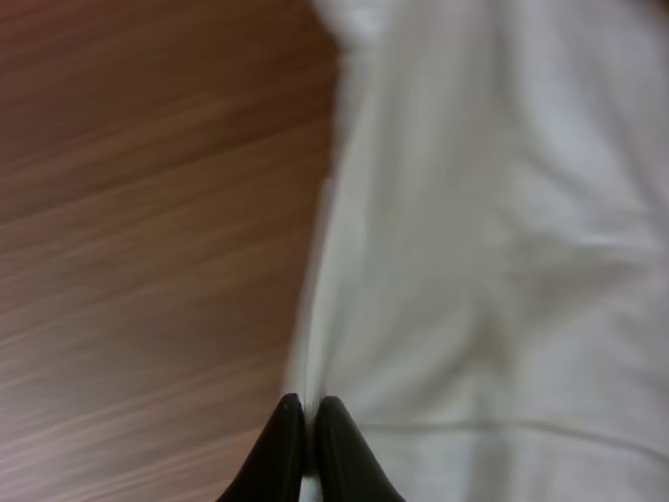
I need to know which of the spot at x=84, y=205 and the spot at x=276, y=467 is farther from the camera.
the spot at x=84, y=205
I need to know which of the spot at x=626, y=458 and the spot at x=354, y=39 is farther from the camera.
the spot at x=354, y=39
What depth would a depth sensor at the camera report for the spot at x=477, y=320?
roughly 19.1 cm
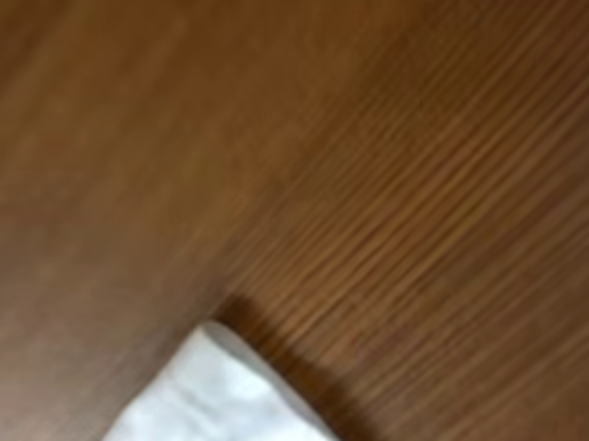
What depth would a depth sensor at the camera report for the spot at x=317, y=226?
roughly 19.4 cm
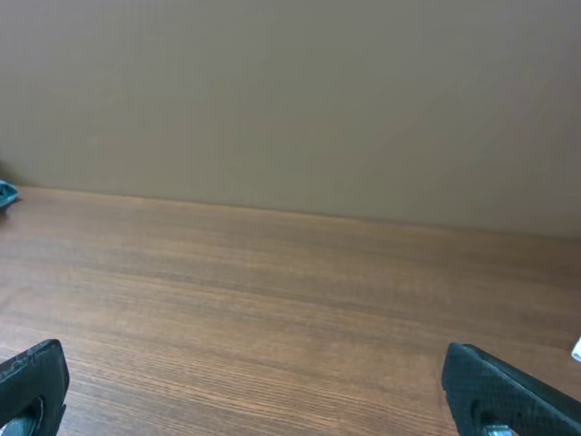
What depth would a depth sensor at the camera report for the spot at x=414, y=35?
roughly 50.1 cm
